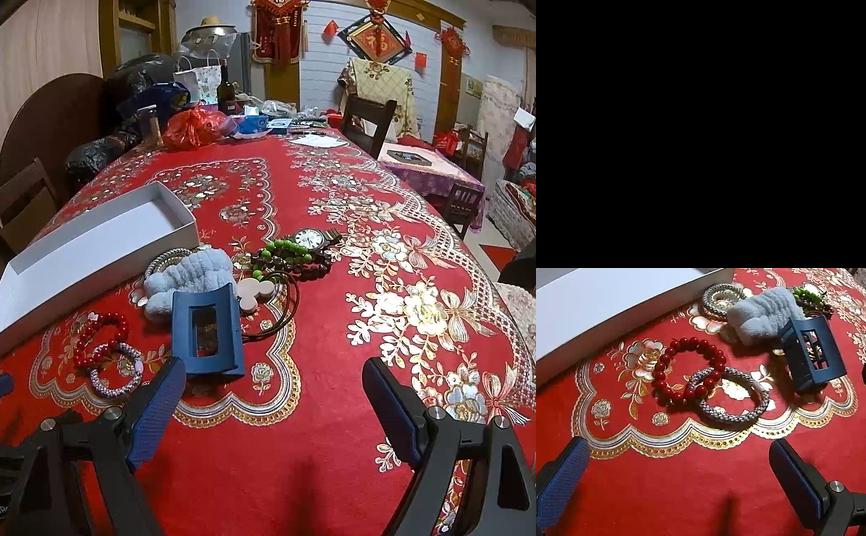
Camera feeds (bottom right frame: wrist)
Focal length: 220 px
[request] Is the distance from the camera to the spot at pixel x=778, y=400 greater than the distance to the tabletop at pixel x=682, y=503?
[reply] Yep.
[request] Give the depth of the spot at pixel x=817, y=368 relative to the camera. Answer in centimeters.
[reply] Around 20.4 cm.
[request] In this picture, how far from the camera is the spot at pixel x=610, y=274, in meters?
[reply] That's 0.253 m.
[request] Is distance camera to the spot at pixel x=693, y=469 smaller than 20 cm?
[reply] Yep.
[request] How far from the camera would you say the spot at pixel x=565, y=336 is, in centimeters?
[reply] 19.0 cm from the camera.
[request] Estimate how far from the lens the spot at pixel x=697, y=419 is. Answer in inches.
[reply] The spot at pixel x=697, y=419 sits about 6.5 in away.
